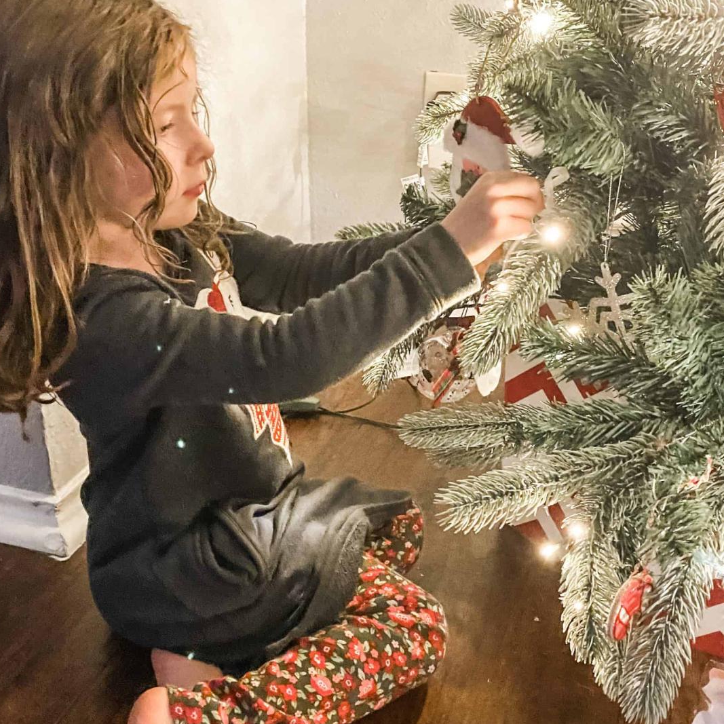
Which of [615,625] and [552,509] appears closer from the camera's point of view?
[615,625]

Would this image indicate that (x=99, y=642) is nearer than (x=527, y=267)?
No

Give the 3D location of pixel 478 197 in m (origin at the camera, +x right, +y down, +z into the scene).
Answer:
(0.09, -0.13, 0.63)

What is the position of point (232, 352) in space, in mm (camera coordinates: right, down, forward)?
(-107, -8, 654)

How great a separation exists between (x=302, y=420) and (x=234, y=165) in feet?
1.40

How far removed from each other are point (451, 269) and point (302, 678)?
1.33 ft

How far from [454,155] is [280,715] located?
524 mm

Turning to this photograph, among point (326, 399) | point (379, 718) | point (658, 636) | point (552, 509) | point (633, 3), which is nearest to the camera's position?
point (633, 3)

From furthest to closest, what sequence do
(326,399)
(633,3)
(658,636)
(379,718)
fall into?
(326,399)
(379,718)
(658,636)
(633,3)

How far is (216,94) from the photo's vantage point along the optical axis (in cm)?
116

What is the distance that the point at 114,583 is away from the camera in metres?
0.80

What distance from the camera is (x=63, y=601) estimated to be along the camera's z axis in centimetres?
94

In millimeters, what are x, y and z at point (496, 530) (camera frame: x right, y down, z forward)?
(180, 225, 1056)

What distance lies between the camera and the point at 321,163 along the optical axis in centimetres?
155

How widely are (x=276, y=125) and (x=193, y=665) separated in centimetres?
95

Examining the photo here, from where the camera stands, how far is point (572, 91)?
58cm

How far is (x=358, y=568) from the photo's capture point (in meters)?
0.84

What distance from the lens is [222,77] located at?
118cm

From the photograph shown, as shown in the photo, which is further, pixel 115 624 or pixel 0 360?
pixel 115 624

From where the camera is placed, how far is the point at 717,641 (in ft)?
2.76

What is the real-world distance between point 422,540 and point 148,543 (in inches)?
13.7

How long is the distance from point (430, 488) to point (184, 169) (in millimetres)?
612

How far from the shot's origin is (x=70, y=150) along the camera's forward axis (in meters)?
0.63
